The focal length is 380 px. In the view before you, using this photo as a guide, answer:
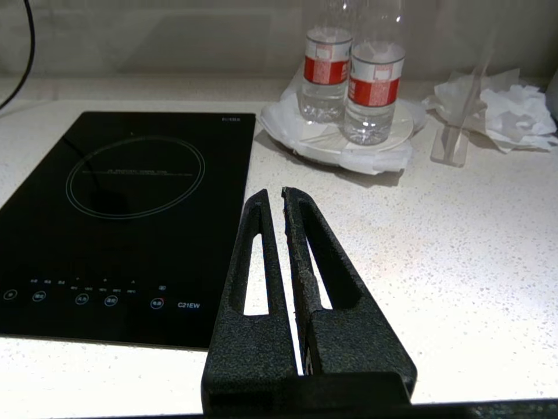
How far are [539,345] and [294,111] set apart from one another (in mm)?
406

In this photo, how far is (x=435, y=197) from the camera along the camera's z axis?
49.6cm

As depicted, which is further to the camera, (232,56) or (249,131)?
(232,56)

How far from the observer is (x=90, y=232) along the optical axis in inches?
16.64

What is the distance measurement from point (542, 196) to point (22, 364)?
613mm

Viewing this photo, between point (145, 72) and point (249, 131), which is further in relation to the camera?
point (145, 72)

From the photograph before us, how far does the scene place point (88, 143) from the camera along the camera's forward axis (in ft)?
1.85

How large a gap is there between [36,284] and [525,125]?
0.68 m

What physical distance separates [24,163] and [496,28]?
0.76 m

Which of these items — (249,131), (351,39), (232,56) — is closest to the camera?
(351,39)

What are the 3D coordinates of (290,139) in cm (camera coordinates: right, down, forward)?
(1.5, -9.7, 52.3)

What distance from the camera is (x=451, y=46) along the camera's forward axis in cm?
63.0

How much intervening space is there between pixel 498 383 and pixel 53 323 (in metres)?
0.40

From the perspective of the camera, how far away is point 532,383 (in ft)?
1.05

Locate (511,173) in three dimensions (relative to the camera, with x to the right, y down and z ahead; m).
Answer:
(0.319, -0.050, 0.538)

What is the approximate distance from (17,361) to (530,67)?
823 millimetres

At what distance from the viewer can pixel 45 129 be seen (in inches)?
23.70

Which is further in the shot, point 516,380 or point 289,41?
point 289,41

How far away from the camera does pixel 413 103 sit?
642 mm

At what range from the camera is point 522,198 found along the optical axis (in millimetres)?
498

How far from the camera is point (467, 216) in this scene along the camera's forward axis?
1.545 ft

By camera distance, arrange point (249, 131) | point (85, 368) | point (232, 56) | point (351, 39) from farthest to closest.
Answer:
point (232, 56) → point (249, 131) → point (351, 39) → point (85, 368)

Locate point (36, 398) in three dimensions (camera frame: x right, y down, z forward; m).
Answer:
(-0.200, 0.156, 0.291)
